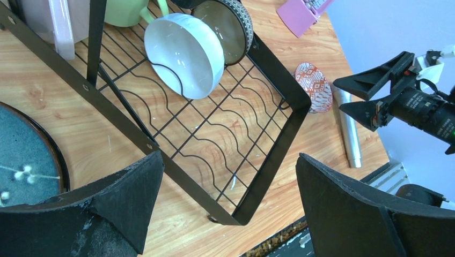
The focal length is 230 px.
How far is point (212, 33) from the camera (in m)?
0.287
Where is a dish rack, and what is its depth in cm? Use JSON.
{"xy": [223, 135], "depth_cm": 40.1}
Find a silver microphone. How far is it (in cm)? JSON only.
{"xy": [350, 143], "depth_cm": 56.6}
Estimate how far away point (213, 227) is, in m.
0.343
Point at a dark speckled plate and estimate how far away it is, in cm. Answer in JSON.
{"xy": [34, 171], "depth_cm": 21.5}
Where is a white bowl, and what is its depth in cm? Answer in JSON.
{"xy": [182, 43], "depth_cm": 33.2}
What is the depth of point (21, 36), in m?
0.256
